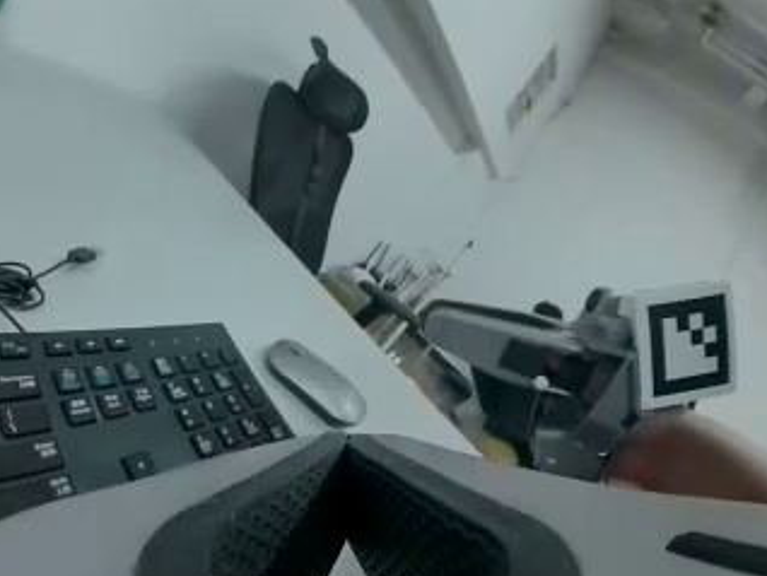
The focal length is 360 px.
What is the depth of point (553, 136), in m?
2.56
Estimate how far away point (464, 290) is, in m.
2.80
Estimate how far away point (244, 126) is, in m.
1.08
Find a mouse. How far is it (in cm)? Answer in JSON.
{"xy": [317, 384], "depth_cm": 31.9}
